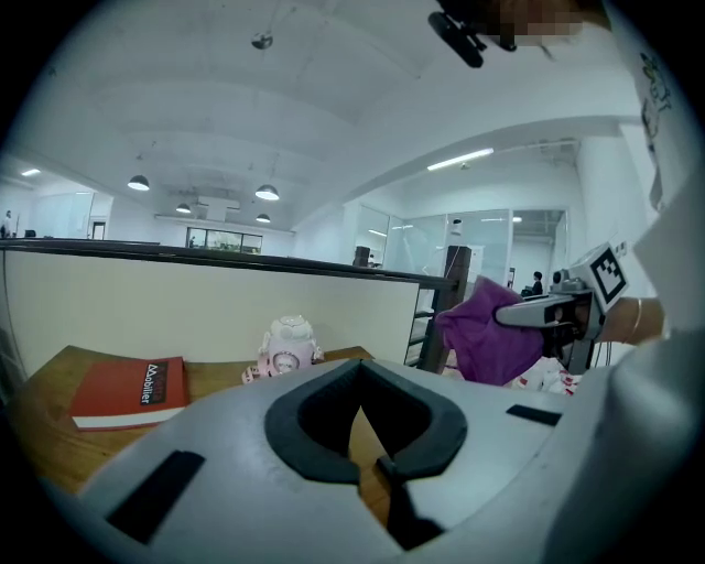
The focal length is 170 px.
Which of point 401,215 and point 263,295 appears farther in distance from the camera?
point 401,215

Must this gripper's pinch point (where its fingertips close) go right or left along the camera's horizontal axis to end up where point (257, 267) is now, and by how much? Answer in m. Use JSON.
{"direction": "left", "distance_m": 0.250}

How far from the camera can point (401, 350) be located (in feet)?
2.392

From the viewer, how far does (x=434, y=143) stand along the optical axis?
121.3 cm

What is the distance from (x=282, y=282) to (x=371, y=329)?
1.206ft

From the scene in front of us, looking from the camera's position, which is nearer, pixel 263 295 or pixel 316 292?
pixel 263 295

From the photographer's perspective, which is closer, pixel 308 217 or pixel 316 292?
pixel 316 292

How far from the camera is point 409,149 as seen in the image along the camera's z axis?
4.864ft

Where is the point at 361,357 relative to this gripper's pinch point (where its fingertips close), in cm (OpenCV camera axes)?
(1.5, 20.7, 40.3)

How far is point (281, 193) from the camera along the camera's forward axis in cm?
446.5

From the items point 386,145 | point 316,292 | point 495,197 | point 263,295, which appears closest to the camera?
point 263,295

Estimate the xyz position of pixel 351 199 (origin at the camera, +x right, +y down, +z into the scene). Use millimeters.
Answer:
(-58, -1494, 2960)

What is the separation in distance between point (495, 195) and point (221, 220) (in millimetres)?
7133

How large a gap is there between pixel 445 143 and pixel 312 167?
135.53 inches

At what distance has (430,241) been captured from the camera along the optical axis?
11.748 ft

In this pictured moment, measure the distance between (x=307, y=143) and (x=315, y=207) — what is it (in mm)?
1472

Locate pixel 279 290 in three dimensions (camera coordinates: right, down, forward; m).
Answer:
(-0.198, 0.031, 0.409)

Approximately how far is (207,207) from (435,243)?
265.40 inches

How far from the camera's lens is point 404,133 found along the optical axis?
1.514m

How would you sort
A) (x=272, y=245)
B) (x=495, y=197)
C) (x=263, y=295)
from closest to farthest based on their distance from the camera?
(x=263, y=295) → (x=495, y=197) → (x=272, y=245)

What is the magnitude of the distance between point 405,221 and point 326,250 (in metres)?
2.222

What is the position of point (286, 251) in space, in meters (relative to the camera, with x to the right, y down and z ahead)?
(-2.276, -0.902, 5.266)

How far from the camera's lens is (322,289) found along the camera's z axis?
475 mm

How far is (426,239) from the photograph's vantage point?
3653 mm

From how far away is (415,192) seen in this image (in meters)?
3.788

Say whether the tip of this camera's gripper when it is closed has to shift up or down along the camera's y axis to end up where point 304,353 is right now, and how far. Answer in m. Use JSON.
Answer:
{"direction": "down", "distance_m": 0.106}

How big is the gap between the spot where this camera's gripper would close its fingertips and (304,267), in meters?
0.392
